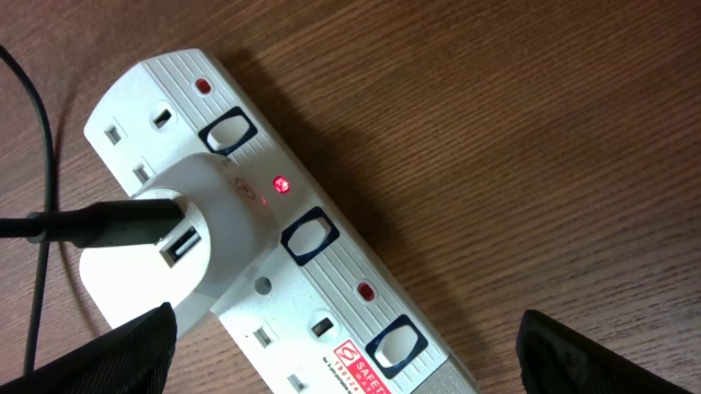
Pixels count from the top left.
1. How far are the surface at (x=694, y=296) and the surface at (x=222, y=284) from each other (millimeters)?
~173 millimeters
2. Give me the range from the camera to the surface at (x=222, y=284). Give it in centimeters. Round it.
~11 centimeters
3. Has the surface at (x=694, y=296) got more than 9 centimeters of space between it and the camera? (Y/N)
Y
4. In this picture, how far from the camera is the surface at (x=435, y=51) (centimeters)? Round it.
~15 centimeters
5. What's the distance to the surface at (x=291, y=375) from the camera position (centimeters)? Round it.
~14 centimeters
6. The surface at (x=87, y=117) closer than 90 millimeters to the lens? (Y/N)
N
